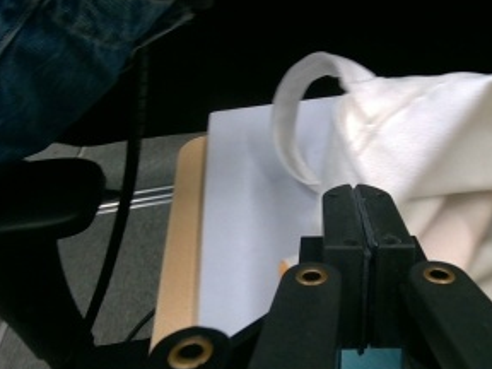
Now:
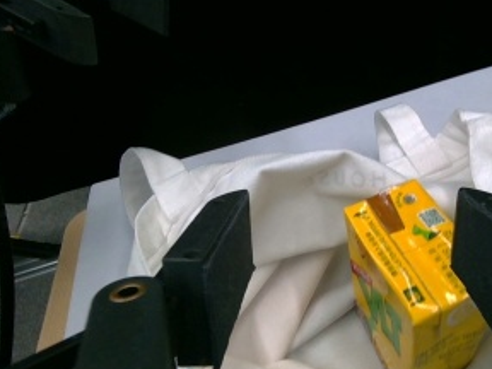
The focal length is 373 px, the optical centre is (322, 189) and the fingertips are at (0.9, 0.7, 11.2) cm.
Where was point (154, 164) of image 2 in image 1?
[346, 66]
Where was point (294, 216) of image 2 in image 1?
[485, 148]
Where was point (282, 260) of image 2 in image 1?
[452, 195]
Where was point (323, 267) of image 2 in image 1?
out of view
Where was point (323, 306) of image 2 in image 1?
out of view
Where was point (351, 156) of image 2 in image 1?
out of view
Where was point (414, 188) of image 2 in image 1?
out of view
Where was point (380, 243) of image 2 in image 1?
out of view
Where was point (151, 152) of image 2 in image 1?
[339, 57]
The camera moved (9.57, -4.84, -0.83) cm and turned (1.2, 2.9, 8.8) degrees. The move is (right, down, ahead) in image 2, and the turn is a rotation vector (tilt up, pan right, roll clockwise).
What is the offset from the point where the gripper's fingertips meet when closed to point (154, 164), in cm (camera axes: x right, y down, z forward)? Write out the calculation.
Same point in image 1: (346, 66)
Lens distortion: small
With the camera's turn undone = (346, 66) rotated by (-1.2, -2.9, -8.8) degrees = (309, 74)
Shift in x = 309 - 154 = 155 px
Pixels from centre = 309 - 322 = -13 px
Depth = (focal length · move right - pixels from centre · move ahead) / shift = (373 · 9.57 - (-13) · (-0.83)) / 155 = (3569.61 - 10.79) / 155 = 3558.82 / 155 = 23.0 cm
Right of the camera = (x - centre x) · depth / focal length = (154 - 322) · 23.0 / 373 = -10.4 cm
Down from the camera = (y - centre y) · depth / focal length = (164 - 189) · 23.0 / 373 = -1.5 cm
From the fingertips = (right, down, depth) - fingertips = (-10.4, -1.5, 23.0) - (0.9, 0.7, 11.2) = (-11.3, -2.2, 11.8) cm
Is that point where the fingertips would close? no
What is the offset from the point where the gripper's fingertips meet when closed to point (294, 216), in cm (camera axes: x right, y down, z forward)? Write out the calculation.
Same point in image 1: (485, 148)
Lens distortion: small
With the camera's turn undone = (485, 148) rotated by (-1.2, -2.9, -8.8) degrees = (455, 134)
Shift in x = 455 - 294 = 161 px
Pixels from centre = 455 - 322 = 133 px
Depth = (focal length · move right - pixels from centre · move ahead) / shift = (373 · 9.57 - 133 · (-0.83)) / 161 = (3569.61 - (-110.39)) / 161 = 3680 / 161 = 22.9 cm
Right of the camera = (x - centre x) · depth / focal length = (294 - 322) · 22.9 / 373 = -1.7 cm
Down from the camera = (y - centre y) · depth / focal length = (216 - 189) · 22.9 / 373 = 1.7 cm
From the fingertips = (right, down, depth) - fingertips = (-1.7, 1.7, 22.9) - (0.9, 0.7, 11.2) = (-2.6, 1.0, 11.7) cm
Is that point where the fingertips would close? no
